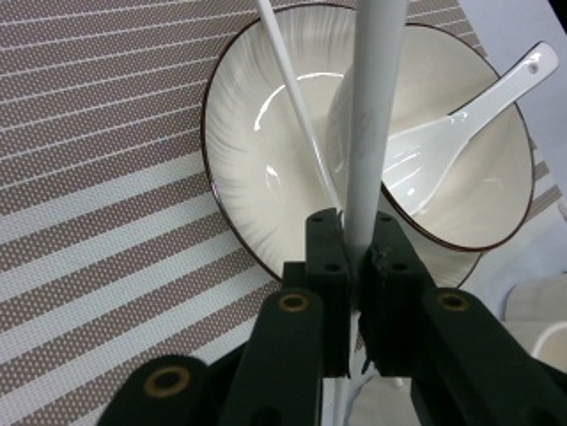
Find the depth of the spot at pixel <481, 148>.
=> Relative to the camera, the spot at pixel <481, 148> sits at a depth of 21.7 cm.
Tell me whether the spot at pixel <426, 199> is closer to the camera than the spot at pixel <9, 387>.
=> No
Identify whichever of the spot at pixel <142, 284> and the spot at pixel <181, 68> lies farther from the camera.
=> Between the spot at pixel <142, 284> and the spot at pixel <181, 68>, the object deeper in the scene is the spot at pixel <181, 68>.
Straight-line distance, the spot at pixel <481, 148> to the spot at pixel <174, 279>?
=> A string stretched from the spot at pixel <481, 148> to the spot at pixel <174, 279> would measure 18.5 cm.
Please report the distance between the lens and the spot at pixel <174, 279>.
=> Judging by eye, the spot at pixel <174, 279> is 18.9 cm from the camera.
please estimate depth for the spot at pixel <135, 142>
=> Relative to the camera, the spot at pixel <135, 142> sits at a depth of 20.0 cm.
